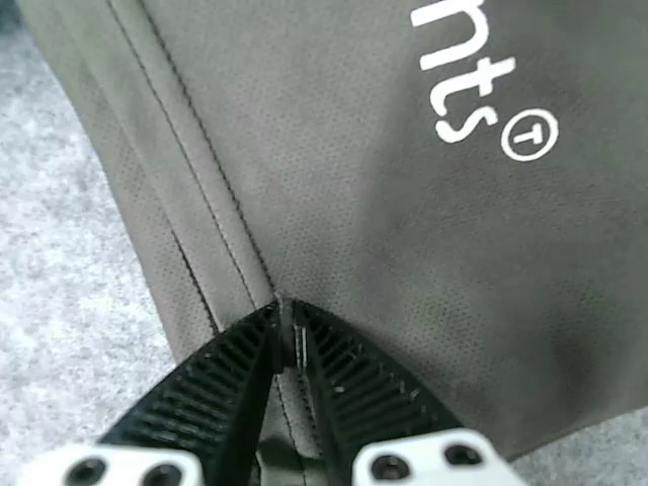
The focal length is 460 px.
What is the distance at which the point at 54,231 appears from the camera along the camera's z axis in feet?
0.418

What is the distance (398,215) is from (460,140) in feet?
0.090

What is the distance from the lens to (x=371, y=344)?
12.1 centimetres

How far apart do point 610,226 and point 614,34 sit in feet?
0.174

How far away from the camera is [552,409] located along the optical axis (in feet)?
0.476

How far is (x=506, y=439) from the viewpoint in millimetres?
147

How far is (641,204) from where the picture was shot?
13.4 centimetres

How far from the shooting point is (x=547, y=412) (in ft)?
0.477

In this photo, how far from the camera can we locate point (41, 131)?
0.122 metres

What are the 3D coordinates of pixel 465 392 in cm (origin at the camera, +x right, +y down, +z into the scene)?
(4.8, 4.8, 14.4)

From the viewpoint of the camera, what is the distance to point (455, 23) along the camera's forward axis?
0.411ft

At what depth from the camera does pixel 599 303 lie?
0.139m

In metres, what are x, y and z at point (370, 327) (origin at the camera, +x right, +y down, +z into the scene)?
(0.018, 0.028, 0.143)

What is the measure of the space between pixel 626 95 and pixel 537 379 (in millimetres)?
87

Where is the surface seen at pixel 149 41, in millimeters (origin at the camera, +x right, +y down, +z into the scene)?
(-45, -55, 128)

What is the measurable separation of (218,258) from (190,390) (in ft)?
0.140

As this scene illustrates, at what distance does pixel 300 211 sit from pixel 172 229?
38 millimetres

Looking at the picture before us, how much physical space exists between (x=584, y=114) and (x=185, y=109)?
0.113 meters
